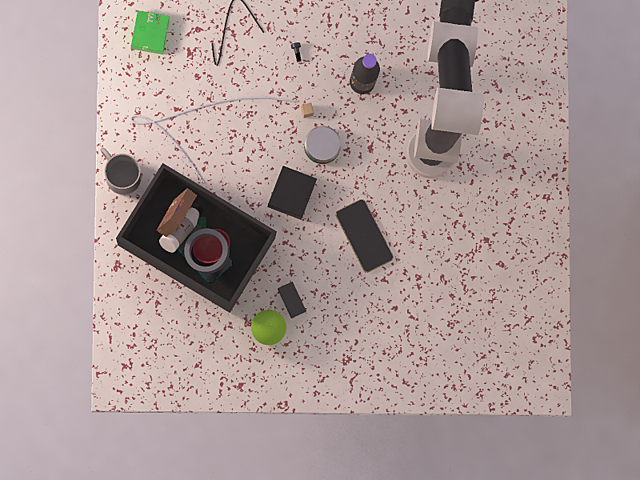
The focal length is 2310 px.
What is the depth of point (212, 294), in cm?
516.1
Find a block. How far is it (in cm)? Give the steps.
Position in the image: (291, 300)
Edge pixels: (284, 284), (298, 314)
Apparent span = sqrt((298 - 284)**2 + (314 - 284)**2) = 33 px
Actual span ~ 7.5 cm
Distance = focal length * actual span / apparent span = 2310 * 7.5 / 33 = 525.0 cm
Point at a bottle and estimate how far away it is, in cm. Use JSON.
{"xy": [182, 230], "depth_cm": 519.4}
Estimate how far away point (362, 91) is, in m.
5.336
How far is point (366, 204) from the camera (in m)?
5.323
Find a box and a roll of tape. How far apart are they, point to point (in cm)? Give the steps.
Box: at (150, 32), depth ~ 532.8 cm
Roll of tape: at (192, 242), depth ~ 519.0 cm
Difference across the image ~ 49.5 cm
Depth difference = 532.8 - 519.0 = 13.8 cm
Straight-line distance = sqrt(difference across the image**2 + depth difference**2) = sqrt(49.5**2 + 13.8**2) = 51.4 cm
